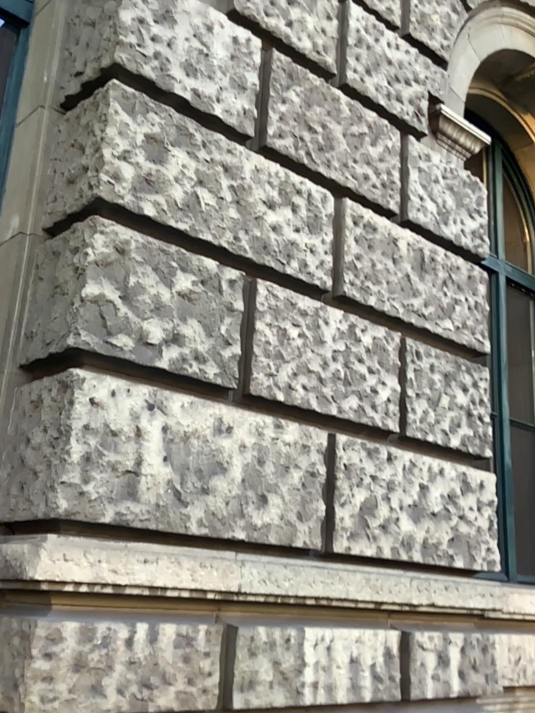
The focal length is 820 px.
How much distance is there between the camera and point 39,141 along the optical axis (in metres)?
3.00

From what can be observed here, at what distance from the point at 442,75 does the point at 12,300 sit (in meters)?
2.64

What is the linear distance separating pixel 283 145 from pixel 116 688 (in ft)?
6.82

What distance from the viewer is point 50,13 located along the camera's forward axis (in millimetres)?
3156

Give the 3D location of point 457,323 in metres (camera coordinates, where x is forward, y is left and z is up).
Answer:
(3.88, -0.90, 0.15)

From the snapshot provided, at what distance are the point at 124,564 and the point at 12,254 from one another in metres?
1.16

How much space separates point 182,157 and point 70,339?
802mm

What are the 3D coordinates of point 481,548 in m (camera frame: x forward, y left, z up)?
(3.69, -0.96, -0.86)

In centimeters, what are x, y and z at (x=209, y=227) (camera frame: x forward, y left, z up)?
(294, 21, 46)

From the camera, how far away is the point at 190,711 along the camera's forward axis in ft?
8.25

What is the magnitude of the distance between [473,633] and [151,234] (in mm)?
2244

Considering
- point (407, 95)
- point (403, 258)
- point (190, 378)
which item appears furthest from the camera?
point (407, 95)

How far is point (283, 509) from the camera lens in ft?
9.56

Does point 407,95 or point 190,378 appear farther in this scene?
point 407,95

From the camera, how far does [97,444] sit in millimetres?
2452

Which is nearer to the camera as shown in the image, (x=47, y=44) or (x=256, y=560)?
(x=256, y=560)

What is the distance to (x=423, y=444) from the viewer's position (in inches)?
140

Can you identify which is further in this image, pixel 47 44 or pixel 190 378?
pixel 47 44

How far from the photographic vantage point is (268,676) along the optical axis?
2.75 meters

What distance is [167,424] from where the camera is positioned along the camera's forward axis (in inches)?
104

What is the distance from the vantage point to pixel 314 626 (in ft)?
9.66

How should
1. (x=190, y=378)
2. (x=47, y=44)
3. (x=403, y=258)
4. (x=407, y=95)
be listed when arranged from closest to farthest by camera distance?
(x=190, y=378), (x=47, y=44), (x=403, y=258), (x=407, y=95)

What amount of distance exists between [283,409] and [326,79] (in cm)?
153
